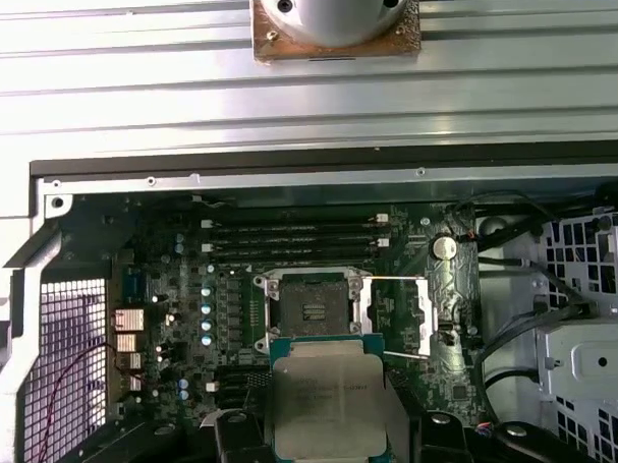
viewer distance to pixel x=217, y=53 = 0.389 meters.
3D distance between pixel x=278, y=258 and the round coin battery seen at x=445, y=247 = 0.143 meters.
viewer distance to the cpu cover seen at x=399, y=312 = 0.347 meters.
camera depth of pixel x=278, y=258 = 0.350 meters.
